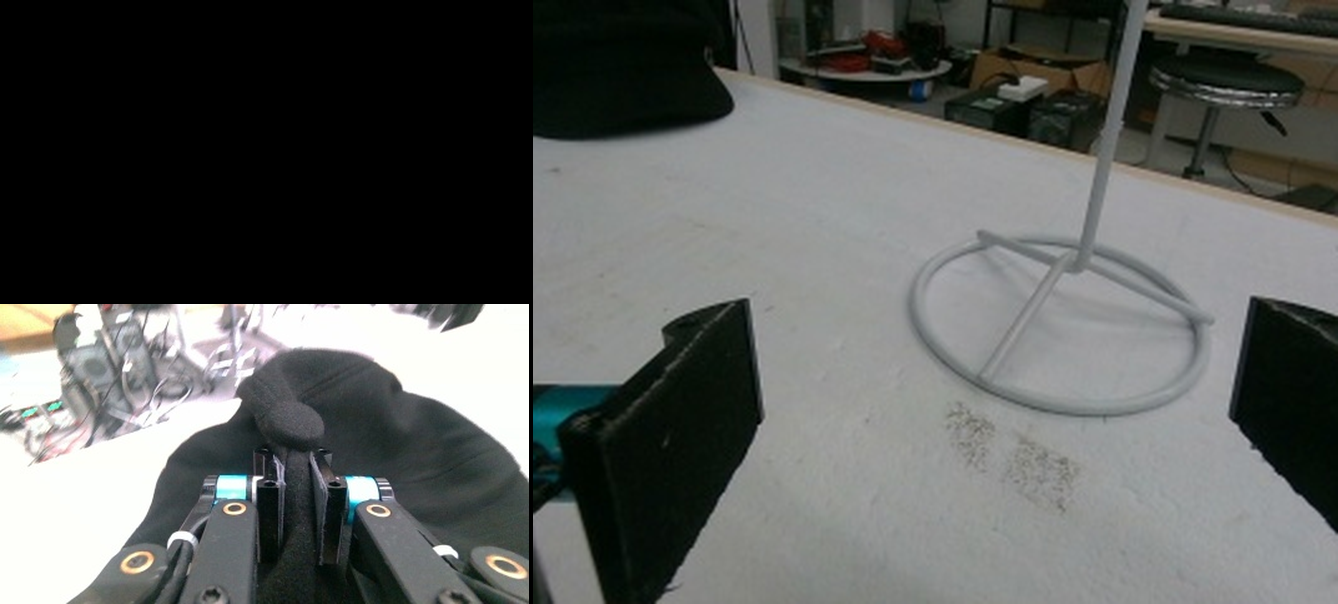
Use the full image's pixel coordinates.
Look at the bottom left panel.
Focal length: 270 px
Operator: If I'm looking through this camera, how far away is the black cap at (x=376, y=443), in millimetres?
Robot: 155 mm
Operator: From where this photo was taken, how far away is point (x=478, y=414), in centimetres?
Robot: 27.4 cm
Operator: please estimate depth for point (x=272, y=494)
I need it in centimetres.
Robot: 7.8 cm
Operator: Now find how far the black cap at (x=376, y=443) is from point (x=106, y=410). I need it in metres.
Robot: 1.307 m
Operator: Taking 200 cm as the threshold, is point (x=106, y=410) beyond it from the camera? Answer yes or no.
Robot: No
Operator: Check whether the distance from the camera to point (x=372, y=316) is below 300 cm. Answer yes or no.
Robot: Yes
